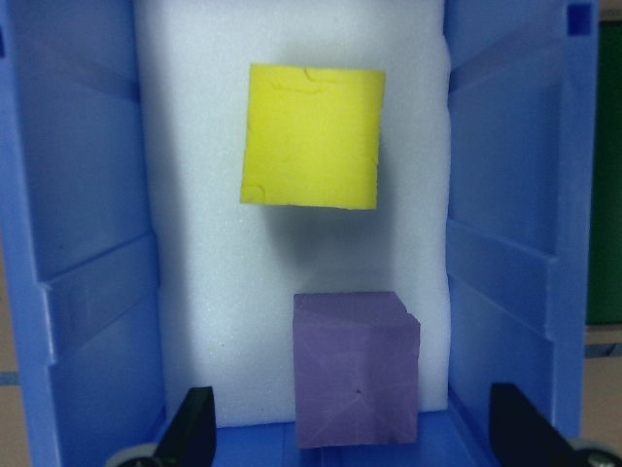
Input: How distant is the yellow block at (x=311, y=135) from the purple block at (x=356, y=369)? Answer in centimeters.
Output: 10.8
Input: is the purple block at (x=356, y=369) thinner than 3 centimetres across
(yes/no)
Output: No
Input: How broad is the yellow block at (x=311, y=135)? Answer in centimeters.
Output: 5.7
